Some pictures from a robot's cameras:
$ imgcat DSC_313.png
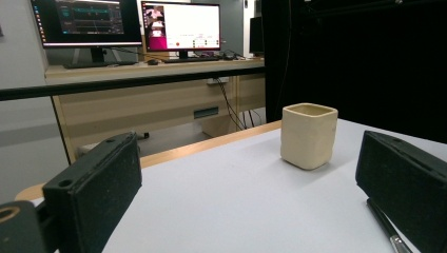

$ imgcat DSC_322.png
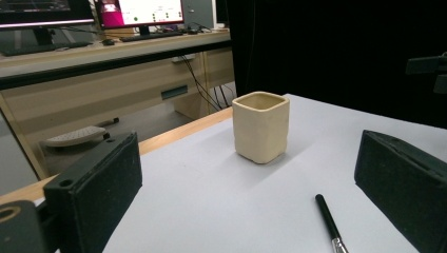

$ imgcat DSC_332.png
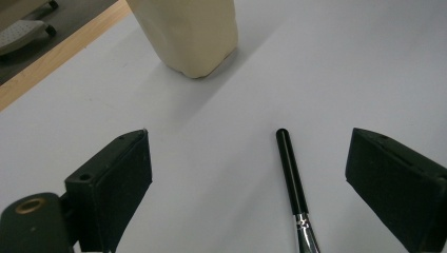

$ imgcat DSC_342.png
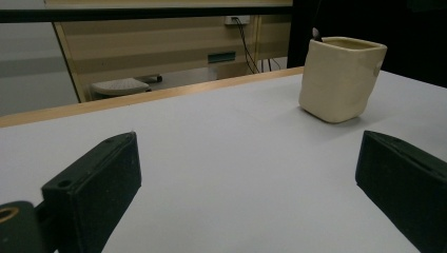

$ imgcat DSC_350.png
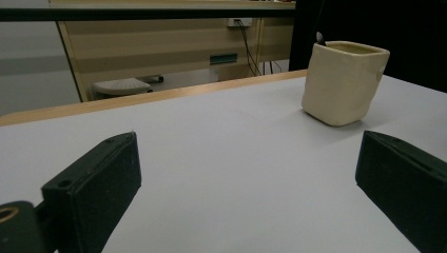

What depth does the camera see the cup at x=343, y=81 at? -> Approx. 29.9 centimeters
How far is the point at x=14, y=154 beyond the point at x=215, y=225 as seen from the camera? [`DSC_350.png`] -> Approx. 6.9 centimeters
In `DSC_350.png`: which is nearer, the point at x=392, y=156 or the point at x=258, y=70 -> The point at x=392, y=156
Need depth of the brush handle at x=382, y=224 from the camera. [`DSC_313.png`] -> Approx. 28.3 centimeters
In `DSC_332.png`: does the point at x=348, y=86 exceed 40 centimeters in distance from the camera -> No
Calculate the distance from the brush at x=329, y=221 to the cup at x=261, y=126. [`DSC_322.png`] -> Approx. 16.3 centimeters
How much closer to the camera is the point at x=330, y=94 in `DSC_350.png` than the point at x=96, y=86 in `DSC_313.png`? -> 68.8 centimeters
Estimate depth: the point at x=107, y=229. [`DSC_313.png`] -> Approx. 7.0 centimeters
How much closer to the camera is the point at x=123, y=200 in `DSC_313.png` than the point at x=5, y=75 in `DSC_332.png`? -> 133.1 centimeters
